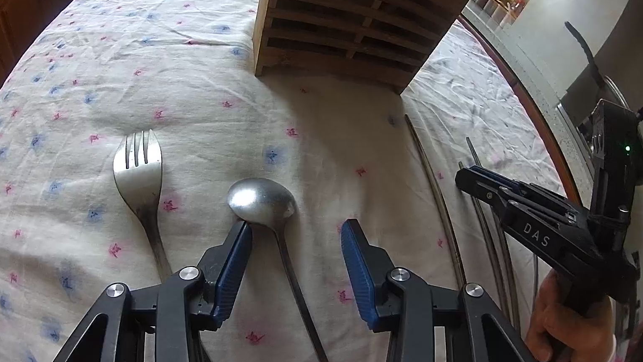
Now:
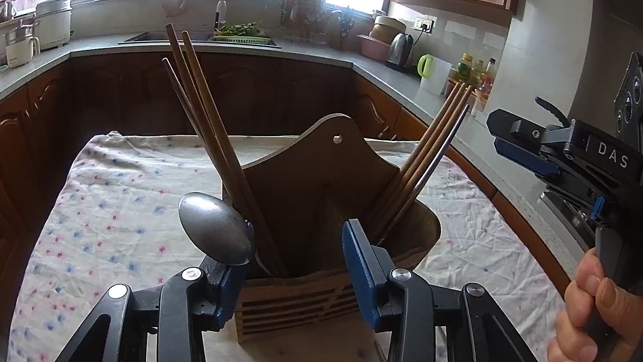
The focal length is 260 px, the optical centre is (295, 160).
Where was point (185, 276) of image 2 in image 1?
on the gripper
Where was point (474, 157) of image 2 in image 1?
[499, 44]
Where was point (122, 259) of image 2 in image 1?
[141, 12]
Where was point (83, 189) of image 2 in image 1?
out of view
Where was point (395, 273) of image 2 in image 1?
on the gripper
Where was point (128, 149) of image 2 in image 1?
out of view
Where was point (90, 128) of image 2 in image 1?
out of view
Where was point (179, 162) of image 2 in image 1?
out of view
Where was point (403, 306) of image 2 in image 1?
on the gripper
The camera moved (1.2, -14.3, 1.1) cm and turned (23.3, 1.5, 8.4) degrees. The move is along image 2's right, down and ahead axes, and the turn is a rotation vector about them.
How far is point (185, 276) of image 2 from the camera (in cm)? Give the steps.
In image 1: it moves with the camera, so can't triangulate
Depth by eye ≈ 7.6 cm
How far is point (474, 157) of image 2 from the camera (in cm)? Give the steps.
In image 1: (499, 44)
Lens distortion: too large to triangulate
Depth by eye ≈ 52.6 cm
